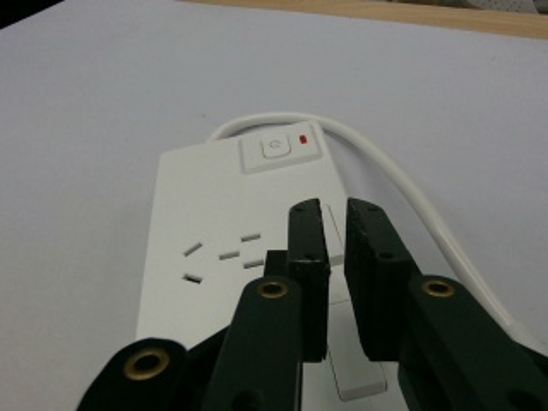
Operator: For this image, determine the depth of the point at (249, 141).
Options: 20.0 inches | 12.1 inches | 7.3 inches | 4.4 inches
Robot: 7.3 inches
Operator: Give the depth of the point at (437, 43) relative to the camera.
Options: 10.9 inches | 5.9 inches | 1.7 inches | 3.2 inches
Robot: 10.9 inches
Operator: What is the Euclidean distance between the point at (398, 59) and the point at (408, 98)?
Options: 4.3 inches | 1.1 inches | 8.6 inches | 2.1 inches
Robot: 2.1 inches
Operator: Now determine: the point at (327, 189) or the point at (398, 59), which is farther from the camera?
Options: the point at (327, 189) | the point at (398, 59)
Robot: the point at (398, 59)
